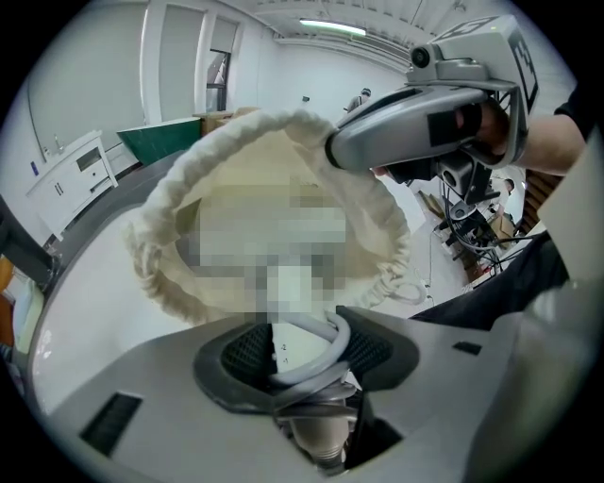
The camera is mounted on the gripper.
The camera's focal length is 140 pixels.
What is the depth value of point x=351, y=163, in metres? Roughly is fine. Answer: About 0.08 metres from the camera.
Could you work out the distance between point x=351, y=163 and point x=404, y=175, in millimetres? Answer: approx 86 millimetres
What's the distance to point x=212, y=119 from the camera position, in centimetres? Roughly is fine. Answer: Somewhere near 154 centimetres.
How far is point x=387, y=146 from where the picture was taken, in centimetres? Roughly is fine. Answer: Roughly 6 centimetres.
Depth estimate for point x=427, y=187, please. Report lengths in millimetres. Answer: The depth is 3043 millimetres.
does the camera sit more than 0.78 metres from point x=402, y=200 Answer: yep
